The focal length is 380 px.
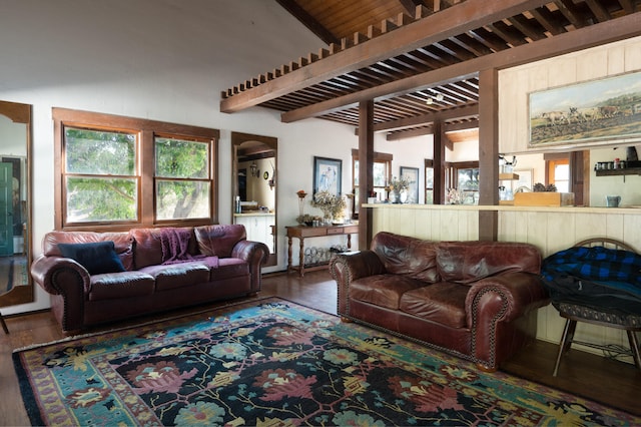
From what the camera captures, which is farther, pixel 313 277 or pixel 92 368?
pixel 313 277

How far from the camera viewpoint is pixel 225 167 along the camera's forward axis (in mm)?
5852

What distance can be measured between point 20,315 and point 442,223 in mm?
4791

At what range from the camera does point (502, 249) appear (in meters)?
3.42

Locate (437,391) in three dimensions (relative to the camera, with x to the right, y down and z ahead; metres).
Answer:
(0.77, 1.18, 2.52)

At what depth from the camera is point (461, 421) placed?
85.9 inches

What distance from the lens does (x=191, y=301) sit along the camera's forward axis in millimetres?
4371

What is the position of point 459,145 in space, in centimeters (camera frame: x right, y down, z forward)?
(393, -191, 1077)

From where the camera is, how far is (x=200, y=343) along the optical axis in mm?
3365

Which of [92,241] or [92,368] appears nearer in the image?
[92,368]

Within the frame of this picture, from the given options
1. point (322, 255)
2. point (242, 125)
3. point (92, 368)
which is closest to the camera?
point (92, 368)

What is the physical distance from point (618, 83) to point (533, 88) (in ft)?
2.13

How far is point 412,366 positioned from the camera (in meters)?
2.90

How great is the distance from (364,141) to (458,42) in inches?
72.7

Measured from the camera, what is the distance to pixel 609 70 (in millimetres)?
3148

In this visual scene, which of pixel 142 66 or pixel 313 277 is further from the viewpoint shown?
pixel 313 277

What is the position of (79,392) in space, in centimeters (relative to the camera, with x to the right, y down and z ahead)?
(-158, 117, 250)

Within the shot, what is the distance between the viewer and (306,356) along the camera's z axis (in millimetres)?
3072

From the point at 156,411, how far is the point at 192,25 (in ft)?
16.7

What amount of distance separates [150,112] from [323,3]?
3510mm

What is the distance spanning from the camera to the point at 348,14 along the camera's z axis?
6570 millimetres

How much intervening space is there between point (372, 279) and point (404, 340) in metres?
0.65

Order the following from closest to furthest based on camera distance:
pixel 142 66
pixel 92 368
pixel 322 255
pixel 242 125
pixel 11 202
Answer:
1. pixel 92 368
2. pixel 11 202
3. pixel 142 66
4. pixel 242 125
5. pixel 322 255
